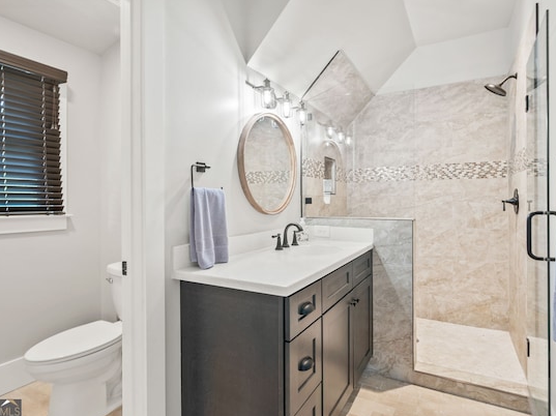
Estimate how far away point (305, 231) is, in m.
2.48
